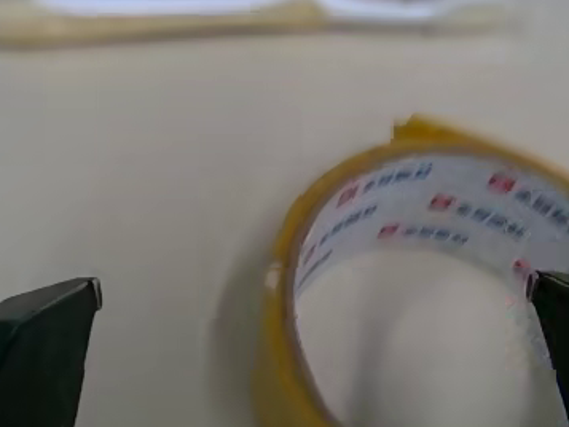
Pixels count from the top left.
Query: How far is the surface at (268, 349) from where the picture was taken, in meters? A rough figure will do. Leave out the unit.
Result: 0.13
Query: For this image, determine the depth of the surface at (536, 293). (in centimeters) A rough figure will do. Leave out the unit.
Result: 10
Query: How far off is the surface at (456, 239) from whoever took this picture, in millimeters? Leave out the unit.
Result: 180
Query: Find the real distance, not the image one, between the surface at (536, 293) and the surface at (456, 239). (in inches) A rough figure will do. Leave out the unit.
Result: 3
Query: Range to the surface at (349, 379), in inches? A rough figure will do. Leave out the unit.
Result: 6
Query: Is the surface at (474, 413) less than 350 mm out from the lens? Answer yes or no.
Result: yes
